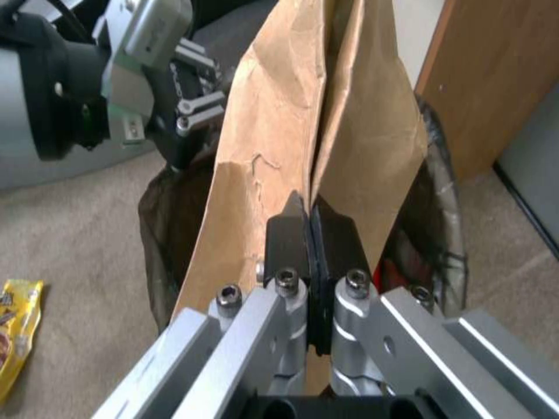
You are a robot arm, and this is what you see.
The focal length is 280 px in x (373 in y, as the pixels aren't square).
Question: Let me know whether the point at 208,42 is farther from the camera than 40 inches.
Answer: No.

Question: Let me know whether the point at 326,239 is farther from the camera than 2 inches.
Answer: Yes.

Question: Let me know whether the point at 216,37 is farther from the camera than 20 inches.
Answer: Yes.

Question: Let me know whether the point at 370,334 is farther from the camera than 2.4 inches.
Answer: Yes.

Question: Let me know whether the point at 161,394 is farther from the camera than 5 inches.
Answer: No.

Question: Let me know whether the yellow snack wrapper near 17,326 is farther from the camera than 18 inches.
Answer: Yes.

